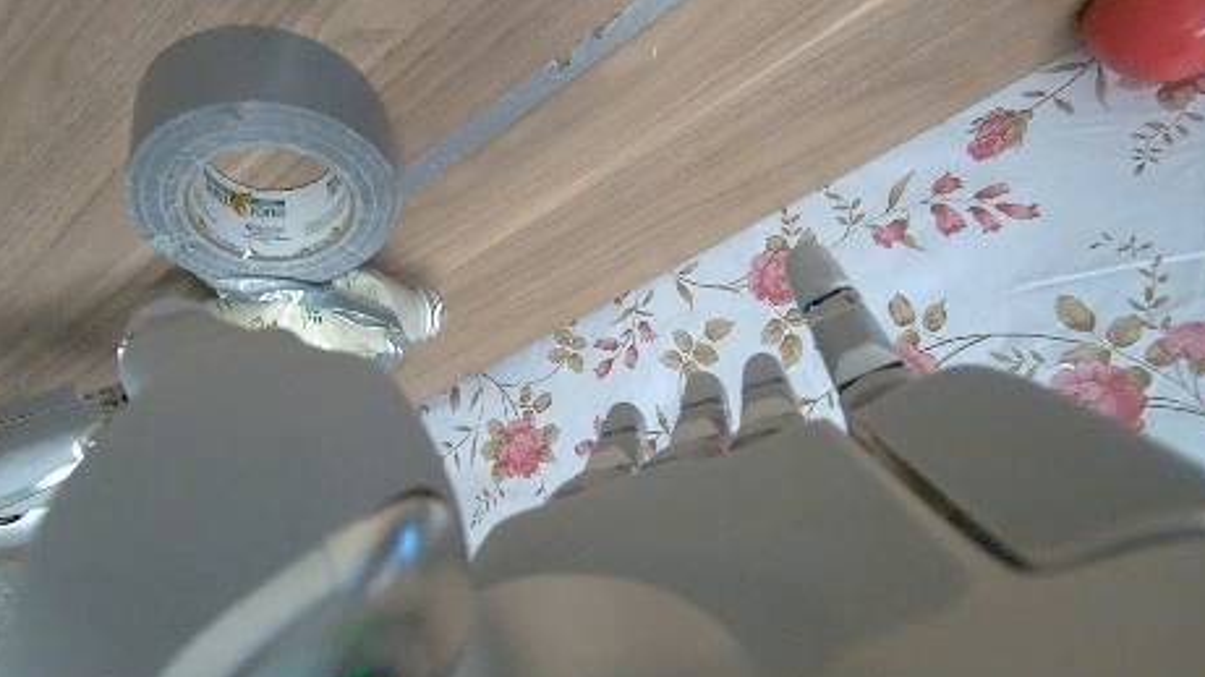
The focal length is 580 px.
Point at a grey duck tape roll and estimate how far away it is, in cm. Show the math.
Position in the image: (249, 90)
Edge pixels: (258, 26), (264, 274)
Size in pixels = sqrt((264 - 258)^2 + (274 - 26)^2) = 248 px
Real size: about 12.4 cm
Distance = focal length * real size / size in pixels = 580 * 12.4 / 248 = 29.0 cm
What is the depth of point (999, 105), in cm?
46.1
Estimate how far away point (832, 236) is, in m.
0.495
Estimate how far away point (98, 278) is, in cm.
37.7
